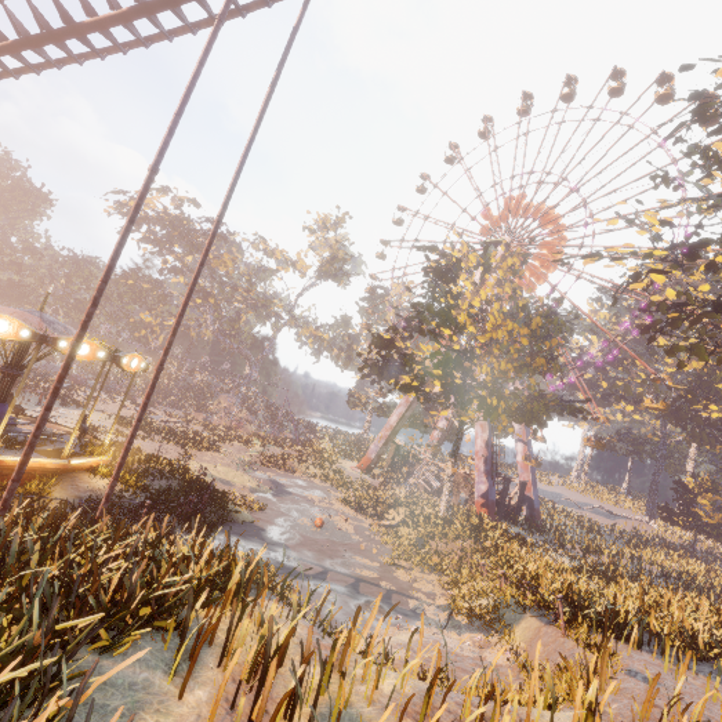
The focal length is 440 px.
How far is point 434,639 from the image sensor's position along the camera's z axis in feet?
43.5

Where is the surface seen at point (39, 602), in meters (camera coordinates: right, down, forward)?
(-3.98, 2.99, 5.99)

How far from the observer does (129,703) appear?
19.0ft

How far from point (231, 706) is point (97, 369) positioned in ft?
216

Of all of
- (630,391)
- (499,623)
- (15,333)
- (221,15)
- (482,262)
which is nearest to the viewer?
(221,15)

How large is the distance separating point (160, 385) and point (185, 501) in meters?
44.5

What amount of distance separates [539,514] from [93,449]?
3735 centimetres

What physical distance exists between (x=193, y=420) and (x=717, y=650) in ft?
151

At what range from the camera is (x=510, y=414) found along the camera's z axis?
26402 millimetres

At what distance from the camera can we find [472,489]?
3940 cm

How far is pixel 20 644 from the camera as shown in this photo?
17.4 ft

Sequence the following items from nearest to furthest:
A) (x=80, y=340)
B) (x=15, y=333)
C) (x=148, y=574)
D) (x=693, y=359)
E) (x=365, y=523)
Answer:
(x=148, y=574) < (x=80, y=340) < (x=15, y=333) < (x=365, y=523) < (x=693, y=359)

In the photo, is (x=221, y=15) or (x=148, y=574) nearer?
(x=148, y=574)

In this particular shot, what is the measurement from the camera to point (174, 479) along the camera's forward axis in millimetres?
20112

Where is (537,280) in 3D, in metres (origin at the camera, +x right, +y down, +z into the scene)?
(18.45, -8.34, 44.28)

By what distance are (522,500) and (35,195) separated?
3455 inches

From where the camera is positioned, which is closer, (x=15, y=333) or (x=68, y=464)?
(x=15, y=333)

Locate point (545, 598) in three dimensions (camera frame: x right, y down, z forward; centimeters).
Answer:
(619, 784, 1476)

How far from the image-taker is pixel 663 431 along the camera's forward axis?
198 feet

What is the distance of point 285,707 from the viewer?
6.43 m

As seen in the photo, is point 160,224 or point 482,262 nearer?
point 482,262

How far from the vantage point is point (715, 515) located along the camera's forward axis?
41.8m

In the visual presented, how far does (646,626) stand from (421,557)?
9651mm
